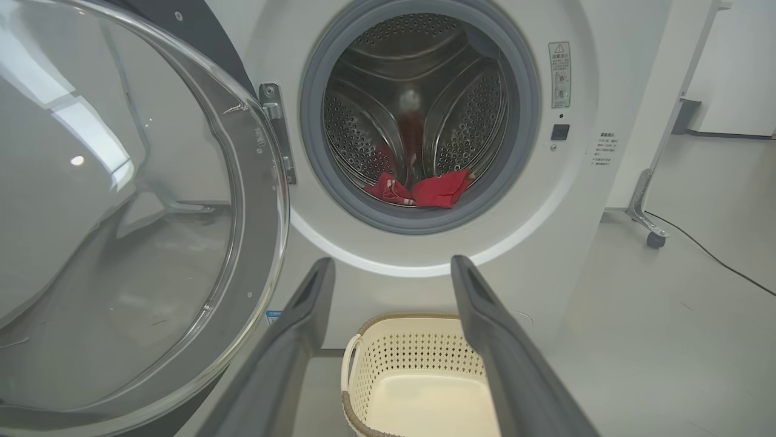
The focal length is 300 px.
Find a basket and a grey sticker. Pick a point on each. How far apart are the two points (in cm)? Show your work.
Basket: pixel (416, 392), depth: about 52.8 cm
Grey sticker: pixel (559, 47), depth: about 35.1 cm
Difference across the image: about 53.7 cm
Depth difference = 52.8 - 35.1 = 17.7 cm
Straight-line distance = sqrt(difference across the image^2 + depth difference^2) = sqrt(53.7^2 + 17.7^2) = 56.5 cm
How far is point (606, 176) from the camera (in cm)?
41.3
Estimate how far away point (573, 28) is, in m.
0.339
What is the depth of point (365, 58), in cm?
41.6
